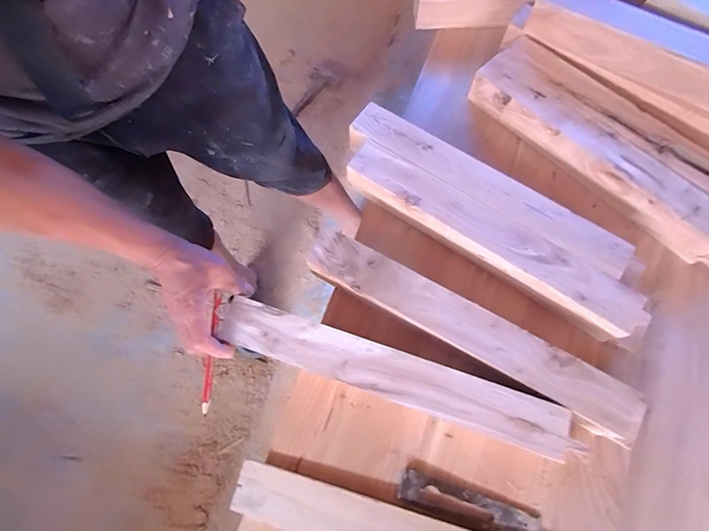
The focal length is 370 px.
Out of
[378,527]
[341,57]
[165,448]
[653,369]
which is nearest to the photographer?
[378,527]

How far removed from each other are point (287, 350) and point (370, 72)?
4.594 ft

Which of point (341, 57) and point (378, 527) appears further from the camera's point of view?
point (341, 57)

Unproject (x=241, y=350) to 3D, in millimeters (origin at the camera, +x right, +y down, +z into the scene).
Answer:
(-341, 257, 1113)

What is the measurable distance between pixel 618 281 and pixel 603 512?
0.284m

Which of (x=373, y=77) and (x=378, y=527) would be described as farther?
(x=373, y=77)

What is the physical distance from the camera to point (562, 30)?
60.8 cm

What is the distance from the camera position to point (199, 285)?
1.449ft

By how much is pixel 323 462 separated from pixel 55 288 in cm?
117.7

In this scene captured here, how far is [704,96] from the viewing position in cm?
55.8

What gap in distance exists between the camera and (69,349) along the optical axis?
1109mm

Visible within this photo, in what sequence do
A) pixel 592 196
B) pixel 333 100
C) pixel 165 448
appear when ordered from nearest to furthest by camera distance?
1. pixel 592 196
2. pixel 165 448
3. pixel 333 100

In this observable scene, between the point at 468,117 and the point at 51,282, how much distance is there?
1.334 m

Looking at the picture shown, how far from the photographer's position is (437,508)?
445 millimetres

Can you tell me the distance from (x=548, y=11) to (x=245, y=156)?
0.578m

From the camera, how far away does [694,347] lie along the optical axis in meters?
0.508

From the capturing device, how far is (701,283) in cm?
53.2

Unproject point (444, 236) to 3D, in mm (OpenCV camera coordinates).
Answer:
(130, -43, 536)

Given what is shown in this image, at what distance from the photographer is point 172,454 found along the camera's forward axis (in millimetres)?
1019

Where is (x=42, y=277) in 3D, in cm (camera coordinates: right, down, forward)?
(-100.8, 3.8, 118.9)

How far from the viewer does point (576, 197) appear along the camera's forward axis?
1.975ft

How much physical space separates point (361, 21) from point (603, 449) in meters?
1.871

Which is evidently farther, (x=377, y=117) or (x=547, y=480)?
(x=377, y=117)
